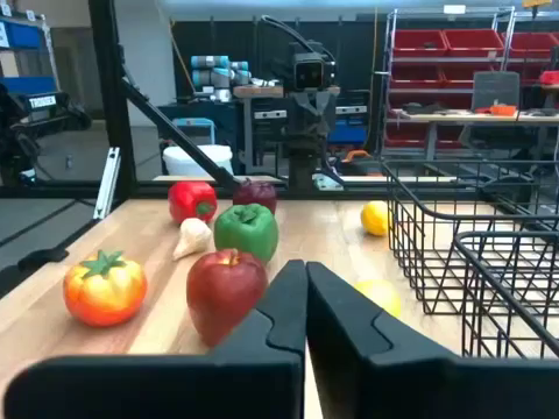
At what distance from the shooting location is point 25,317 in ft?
1.29

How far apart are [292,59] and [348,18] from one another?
3.85 m

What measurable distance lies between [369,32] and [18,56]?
11.447 ft

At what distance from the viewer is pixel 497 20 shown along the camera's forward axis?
3.90 metres

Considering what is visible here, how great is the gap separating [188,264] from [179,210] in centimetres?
13.0

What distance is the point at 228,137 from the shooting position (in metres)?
2.94

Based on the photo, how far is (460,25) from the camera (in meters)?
3.96

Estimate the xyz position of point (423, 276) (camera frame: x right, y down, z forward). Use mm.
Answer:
(170, 79, 447)

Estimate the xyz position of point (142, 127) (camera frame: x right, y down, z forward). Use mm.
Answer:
(-1346, -806, 3673)

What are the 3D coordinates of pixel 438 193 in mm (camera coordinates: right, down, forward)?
(315, -31, 754)

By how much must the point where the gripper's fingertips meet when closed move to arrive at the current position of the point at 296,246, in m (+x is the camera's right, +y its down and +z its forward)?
(0.016, 0.035, 0.453)

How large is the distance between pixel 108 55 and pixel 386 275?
62.9 cm

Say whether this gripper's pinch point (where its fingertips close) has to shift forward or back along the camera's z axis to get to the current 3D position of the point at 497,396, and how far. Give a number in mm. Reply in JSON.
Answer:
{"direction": "back", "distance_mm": 73}

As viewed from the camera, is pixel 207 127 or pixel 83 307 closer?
pixel 83 307

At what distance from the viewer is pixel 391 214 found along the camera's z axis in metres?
0.56

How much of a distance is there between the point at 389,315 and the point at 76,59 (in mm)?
5035

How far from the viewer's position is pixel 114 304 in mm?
358

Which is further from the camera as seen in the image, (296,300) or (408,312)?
(408,312)

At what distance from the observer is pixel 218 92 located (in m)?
2.97

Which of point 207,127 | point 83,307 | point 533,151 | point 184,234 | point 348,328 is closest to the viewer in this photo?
point 348,328

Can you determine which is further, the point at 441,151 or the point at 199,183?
the point at 441,151

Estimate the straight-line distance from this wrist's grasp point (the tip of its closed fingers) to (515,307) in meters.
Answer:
0.17

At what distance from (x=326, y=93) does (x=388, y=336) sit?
532 mm

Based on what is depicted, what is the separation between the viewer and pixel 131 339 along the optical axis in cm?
36.1

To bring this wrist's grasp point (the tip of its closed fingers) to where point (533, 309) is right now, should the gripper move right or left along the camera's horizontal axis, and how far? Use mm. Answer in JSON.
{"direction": "right", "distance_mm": 266}

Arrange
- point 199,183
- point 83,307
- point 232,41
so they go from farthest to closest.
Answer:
point 232,41
point 199,183
point 83,307

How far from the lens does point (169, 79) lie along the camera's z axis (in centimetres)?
447.3
